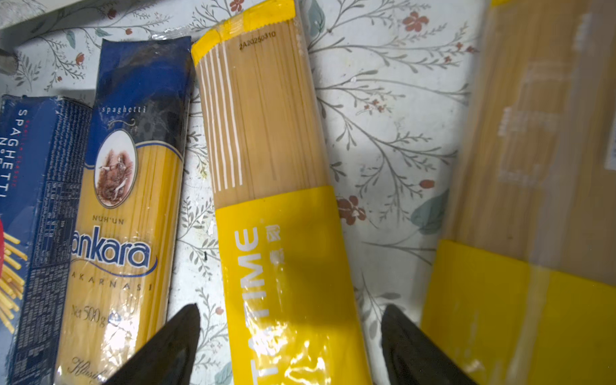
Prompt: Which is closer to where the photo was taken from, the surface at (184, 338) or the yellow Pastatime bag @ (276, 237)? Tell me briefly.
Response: The surface at (184, 338).

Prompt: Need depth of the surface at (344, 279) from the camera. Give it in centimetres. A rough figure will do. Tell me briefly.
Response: Close to 13 centimetres.

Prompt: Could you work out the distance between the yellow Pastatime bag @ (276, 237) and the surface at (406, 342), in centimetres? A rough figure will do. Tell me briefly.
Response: Roughly 8 centimetres in a straight line.

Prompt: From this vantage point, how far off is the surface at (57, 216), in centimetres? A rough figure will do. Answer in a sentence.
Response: It's 17 centimetres away.

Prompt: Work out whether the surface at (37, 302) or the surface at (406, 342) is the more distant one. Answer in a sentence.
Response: The more distant is the surface at (37, 302).

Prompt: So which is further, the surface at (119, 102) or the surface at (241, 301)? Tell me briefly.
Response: The surface at (119, 102), by depth.

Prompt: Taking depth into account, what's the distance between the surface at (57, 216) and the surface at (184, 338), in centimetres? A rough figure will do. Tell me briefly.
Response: Roughly 19 centimetres.

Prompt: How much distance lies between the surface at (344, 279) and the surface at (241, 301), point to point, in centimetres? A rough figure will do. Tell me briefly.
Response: Roughly 6 centimetres.

